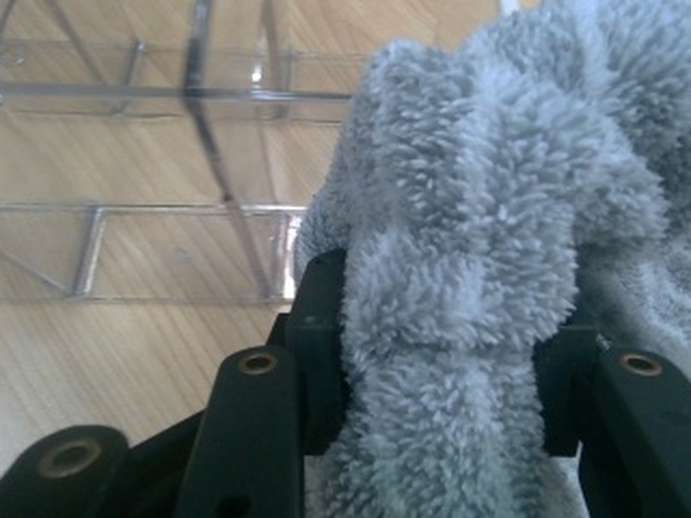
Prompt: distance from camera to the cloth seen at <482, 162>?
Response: 2.6 in

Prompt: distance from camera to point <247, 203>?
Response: 8.6 in

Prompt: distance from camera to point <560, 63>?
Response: 2.8 in

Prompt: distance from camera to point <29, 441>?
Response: 6.9 in

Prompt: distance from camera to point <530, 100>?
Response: 2.7 in

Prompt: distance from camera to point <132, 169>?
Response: 8.9 in

